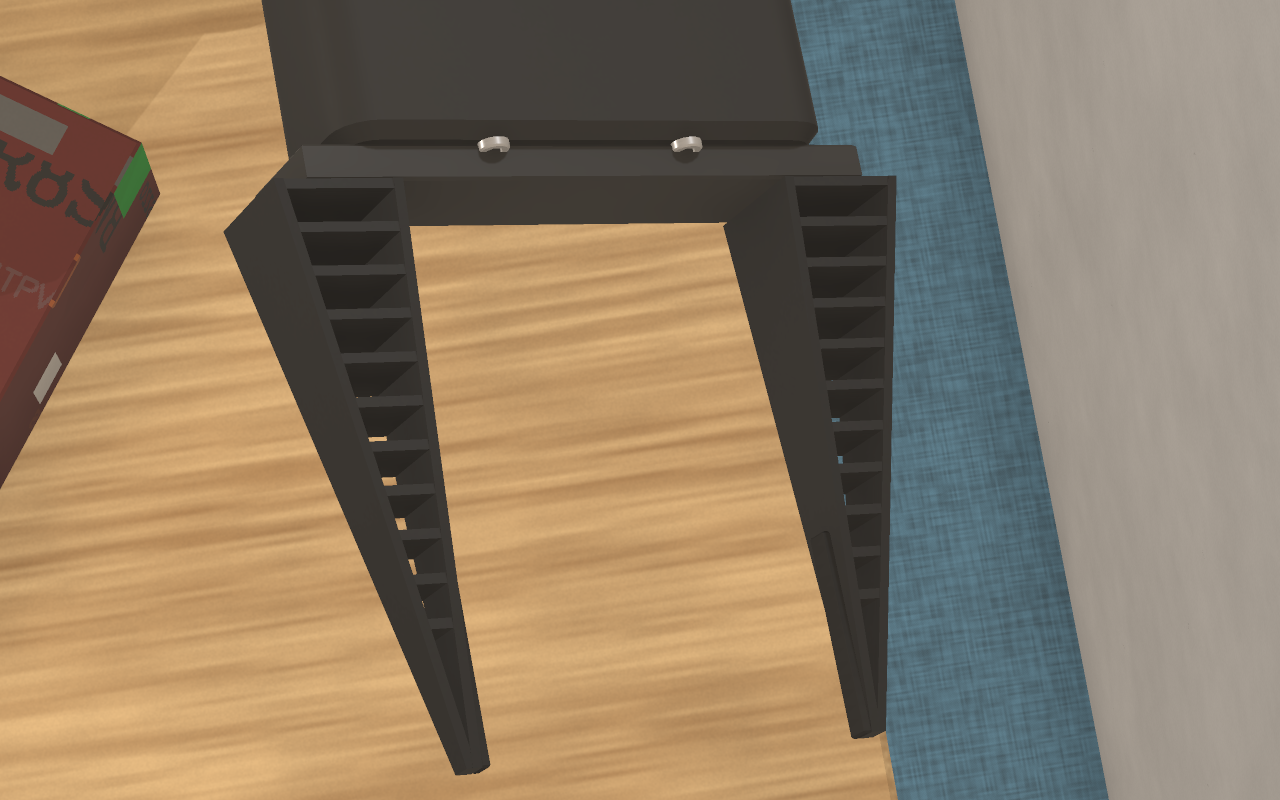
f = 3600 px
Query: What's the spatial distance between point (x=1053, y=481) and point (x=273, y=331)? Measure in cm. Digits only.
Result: 102.4
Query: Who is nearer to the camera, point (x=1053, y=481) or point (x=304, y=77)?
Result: point (x=304, y=77)
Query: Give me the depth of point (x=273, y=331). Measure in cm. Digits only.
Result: 54.5
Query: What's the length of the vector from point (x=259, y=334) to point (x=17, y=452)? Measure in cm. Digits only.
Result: 6.7
